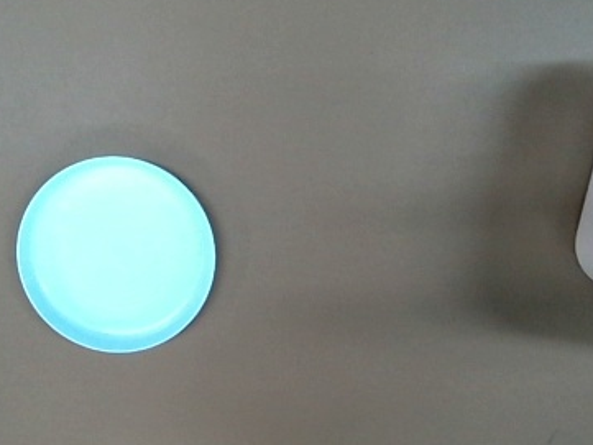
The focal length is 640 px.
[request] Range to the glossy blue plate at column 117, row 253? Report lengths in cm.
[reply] 59.2 centimetres.
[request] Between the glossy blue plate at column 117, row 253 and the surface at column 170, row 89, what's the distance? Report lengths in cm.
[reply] 16.1 centimetres.
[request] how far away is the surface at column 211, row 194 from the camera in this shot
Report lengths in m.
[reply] 0.598 metres.
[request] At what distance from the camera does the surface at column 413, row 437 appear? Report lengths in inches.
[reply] 25.5 inches.
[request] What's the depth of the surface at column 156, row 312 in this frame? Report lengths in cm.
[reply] 60.2 centimetres.
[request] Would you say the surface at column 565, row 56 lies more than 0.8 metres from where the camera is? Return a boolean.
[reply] False
